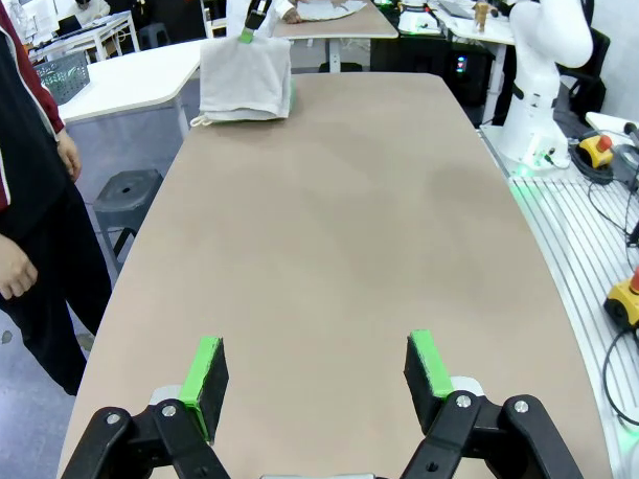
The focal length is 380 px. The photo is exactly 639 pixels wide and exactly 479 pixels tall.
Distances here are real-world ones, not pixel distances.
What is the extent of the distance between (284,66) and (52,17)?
3487 millimetres

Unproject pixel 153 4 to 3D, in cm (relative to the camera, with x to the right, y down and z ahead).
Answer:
(-169.3, -241.3, 310.6)

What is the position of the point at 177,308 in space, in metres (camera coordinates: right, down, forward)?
(-0.176, 0.084, 0.443)

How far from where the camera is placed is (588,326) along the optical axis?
53.8 centimetres

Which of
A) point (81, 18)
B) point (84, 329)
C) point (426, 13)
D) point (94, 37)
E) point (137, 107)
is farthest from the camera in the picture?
point (81, 18)

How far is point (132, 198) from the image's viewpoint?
1.366 metres

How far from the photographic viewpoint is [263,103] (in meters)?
0.731

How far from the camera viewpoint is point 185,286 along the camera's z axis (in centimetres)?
46.7

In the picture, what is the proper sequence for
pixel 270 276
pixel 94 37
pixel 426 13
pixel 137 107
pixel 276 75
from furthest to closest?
pixel 94 37, pixel 426 13, pixel 137 107, pixel 276 75, pixel 270 276

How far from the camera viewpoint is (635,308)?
1.577 feet

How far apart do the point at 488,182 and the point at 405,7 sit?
1.835 metres

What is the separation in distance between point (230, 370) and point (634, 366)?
2.142 ft

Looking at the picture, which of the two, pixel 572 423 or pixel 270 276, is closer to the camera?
pixel 572 423

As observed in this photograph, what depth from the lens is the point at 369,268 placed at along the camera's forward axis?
47.7cm

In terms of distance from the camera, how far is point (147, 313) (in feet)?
1.439

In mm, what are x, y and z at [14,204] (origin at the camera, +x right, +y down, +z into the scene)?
(-539, -64, 515)

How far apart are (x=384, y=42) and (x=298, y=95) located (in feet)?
4.363

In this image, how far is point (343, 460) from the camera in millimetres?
314

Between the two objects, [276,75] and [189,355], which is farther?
[276,75]

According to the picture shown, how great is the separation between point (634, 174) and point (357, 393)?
1.017 m

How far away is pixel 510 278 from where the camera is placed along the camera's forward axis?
45.2 centimetres

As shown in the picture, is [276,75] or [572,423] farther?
[276,75]

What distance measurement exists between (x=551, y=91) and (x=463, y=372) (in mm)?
713
